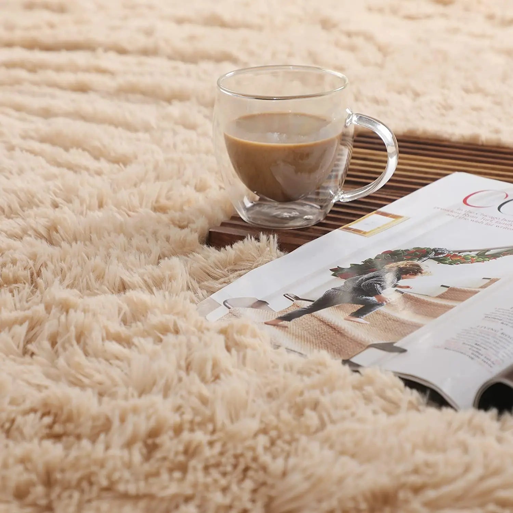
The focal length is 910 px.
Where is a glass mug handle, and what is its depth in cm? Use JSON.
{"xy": [390, 152], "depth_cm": 57.4}
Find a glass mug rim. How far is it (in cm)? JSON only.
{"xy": [281, 68], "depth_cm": 60.3}
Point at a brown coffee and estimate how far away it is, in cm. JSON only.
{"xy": [281, 153], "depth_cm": 54.8}
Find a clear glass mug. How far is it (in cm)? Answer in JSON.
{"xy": [290, 144], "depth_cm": 54.8}
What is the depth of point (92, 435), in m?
0.401
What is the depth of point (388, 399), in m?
0.416
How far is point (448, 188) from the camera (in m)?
0.610
